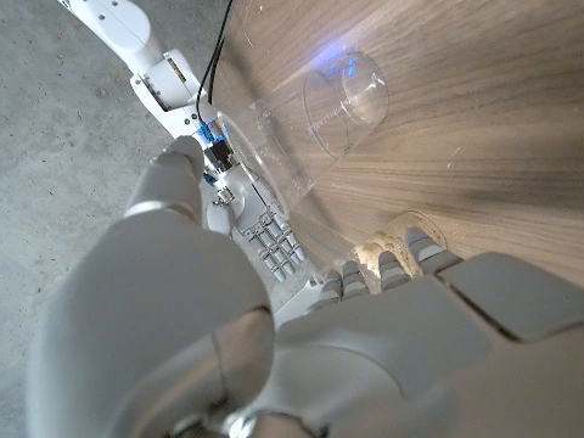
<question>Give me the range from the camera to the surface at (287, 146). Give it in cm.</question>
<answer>Approx. 19.3 cm</answer>
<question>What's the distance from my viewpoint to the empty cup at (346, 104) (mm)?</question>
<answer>Approx. 206 mm</answer>
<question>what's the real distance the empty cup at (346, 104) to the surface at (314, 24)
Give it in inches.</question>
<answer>Approx. 4.0 in</answer>
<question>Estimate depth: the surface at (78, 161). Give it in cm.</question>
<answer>Approx. 81.5 cm</answer>
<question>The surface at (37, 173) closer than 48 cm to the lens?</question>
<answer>Nope</answer>
